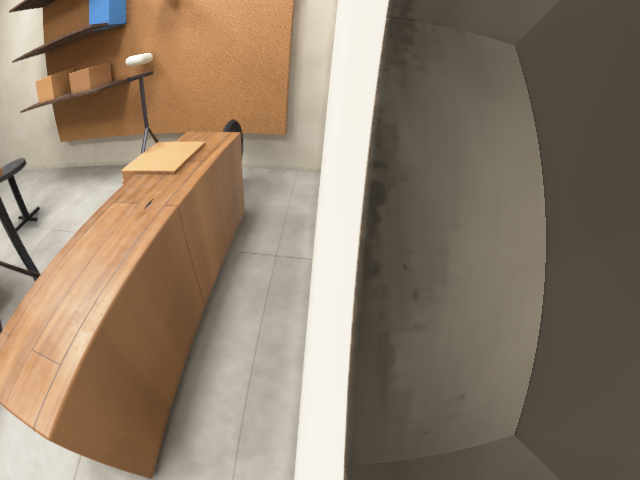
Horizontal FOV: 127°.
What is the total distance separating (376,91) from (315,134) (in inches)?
63.05

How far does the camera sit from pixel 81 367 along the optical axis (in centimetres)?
42.1

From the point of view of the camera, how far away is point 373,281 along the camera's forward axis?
55.2cm

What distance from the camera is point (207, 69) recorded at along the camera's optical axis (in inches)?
69.39

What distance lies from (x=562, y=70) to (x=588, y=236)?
0.090m

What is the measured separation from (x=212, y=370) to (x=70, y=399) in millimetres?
666

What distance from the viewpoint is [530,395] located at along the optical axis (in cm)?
11.0

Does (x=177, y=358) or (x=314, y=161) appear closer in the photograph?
(x=177, y=358)

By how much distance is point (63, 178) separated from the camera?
213.1cm

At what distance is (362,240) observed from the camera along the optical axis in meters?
0.728

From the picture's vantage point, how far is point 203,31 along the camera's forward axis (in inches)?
61.93

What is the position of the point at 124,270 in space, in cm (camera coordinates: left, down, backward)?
(52.1, 8.1, -64.2)

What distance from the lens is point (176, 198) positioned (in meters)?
0.928

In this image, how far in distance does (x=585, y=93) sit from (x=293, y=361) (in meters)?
1.162

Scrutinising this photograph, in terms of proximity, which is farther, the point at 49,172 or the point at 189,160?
the point at 49,172

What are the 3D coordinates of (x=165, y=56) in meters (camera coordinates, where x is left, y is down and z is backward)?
(1.184, -1.406, -1.668)

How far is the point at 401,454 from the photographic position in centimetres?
26.1

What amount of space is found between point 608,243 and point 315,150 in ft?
7.614

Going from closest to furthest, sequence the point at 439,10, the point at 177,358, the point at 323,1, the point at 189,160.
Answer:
the point at 439,10 < the point at 177,358 < the point at 189,160 < the point at 323,1

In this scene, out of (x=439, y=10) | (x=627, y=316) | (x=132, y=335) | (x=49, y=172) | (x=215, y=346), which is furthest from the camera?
(x=49, y=172)

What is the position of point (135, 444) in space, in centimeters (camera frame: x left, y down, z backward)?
(54.2, 60.1, -56.9)

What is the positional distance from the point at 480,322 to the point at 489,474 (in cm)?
10.9
